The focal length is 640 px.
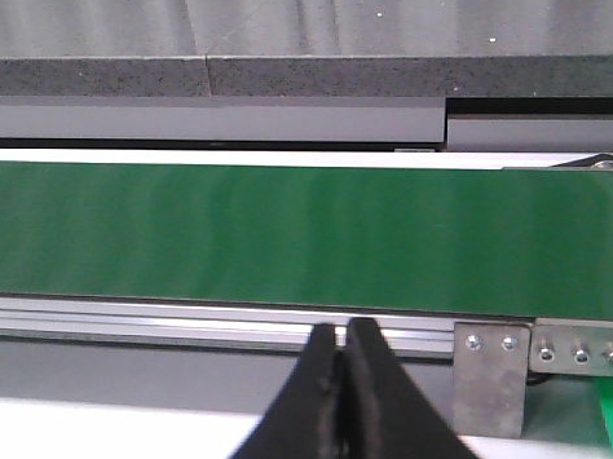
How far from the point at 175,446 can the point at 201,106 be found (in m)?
0.371

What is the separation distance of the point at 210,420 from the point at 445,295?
143 millimetres

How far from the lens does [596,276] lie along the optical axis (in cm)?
30.9

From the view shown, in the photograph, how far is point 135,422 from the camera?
350 mm

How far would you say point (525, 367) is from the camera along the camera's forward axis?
294 mm

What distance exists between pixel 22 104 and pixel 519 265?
53.2cm

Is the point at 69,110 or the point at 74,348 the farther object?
the point at 69,110

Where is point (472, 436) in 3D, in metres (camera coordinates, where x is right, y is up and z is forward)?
(0.084, -0.103, 0.323)

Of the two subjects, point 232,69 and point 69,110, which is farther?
point 69,110

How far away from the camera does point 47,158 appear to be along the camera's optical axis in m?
0.623

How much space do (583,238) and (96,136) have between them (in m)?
0.496

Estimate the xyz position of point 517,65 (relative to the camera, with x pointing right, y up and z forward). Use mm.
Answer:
(184, 143, 541)

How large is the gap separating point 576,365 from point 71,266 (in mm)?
258

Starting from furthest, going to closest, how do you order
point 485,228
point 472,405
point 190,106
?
point 190,106
point 485,228
point 472,405

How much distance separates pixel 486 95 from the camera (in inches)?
22.06

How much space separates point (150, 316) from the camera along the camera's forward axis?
0.323 metres

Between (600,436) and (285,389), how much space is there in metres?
0.282

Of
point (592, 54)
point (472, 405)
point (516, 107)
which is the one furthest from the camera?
point (516, 107)

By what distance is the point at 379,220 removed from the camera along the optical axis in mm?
370

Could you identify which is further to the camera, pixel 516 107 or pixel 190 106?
pixel 190 106

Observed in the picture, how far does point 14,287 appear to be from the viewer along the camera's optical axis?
1.108ft

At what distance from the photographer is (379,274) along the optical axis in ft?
1.063

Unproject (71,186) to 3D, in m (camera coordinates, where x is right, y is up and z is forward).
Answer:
(-0.156, 0.029, 0.434)
